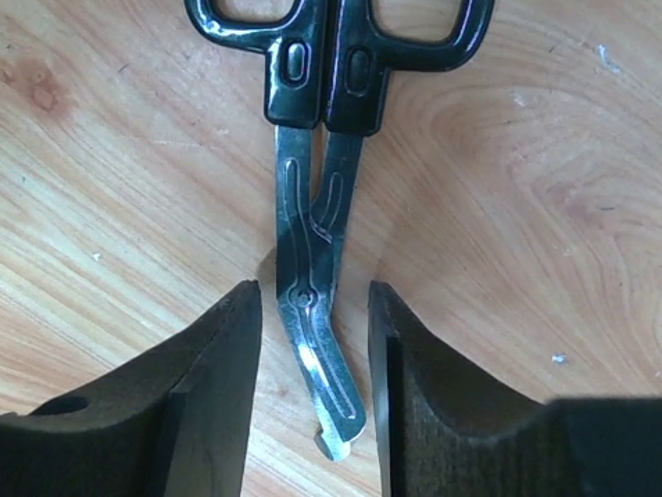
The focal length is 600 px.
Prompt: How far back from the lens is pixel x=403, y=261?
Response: Roughly 0.147 meters

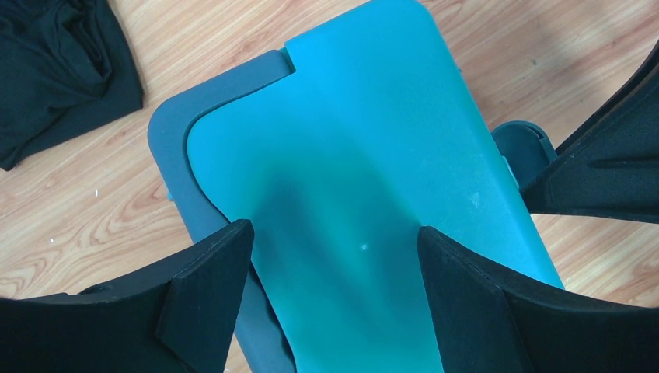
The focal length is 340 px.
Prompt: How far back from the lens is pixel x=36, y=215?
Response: Roughly 0.324 meters

